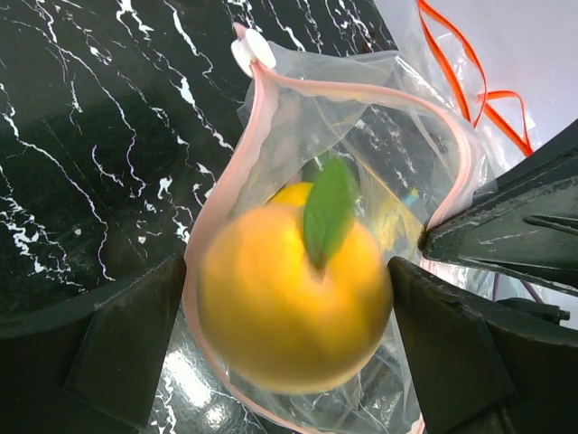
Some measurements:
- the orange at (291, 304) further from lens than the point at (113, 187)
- Nope.
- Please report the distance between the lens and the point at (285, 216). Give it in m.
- 0.131 m.
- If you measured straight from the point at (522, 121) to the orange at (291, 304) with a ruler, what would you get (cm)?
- 61.0 cm.
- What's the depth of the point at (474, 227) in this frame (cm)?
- 12.7 cm.
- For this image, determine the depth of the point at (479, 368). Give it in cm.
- 7.8 cm.
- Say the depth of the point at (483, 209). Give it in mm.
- 125 mm.
